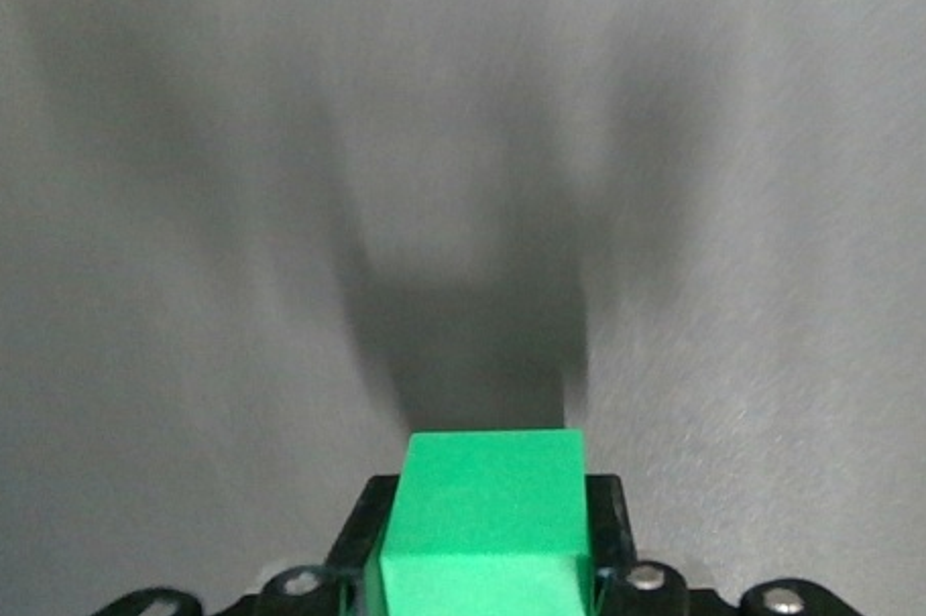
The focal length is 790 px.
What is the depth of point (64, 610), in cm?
20.5
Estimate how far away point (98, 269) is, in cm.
17.4
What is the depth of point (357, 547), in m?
0.132
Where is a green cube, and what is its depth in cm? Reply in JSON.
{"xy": [487, 572], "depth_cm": 12.9}
